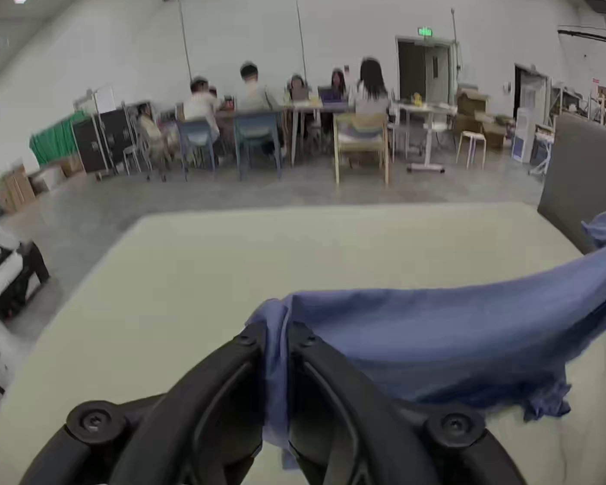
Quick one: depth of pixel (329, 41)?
About 398.8 centimeters
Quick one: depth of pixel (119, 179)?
About 348.0 centimeters
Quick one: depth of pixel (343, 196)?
About 221.9 centimeters
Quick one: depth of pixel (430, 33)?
About 371.9 centimeters
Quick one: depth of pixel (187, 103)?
About 238.0 centimeters
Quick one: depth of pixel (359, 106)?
About 203.9 centimeters
